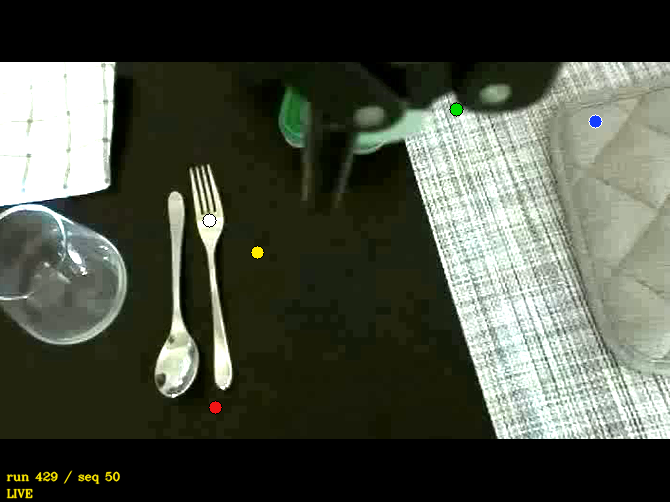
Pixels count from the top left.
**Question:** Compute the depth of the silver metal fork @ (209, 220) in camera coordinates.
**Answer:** 0.555 meters from the camera.

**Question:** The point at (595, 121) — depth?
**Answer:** That's 0.538 meters.

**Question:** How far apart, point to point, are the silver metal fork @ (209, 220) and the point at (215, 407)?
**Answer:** Close to 0.151 meters.

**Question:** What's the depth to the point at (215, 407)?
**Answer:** The depth is 0.497 meters.

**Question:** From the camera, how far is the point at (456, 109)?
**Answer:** About 0.567 meters.

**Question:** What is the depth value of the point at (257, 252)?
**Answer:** About 0.541 meters.

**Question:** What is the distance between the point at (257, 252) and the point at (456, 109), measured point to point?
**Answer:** 0.194 meters or so.

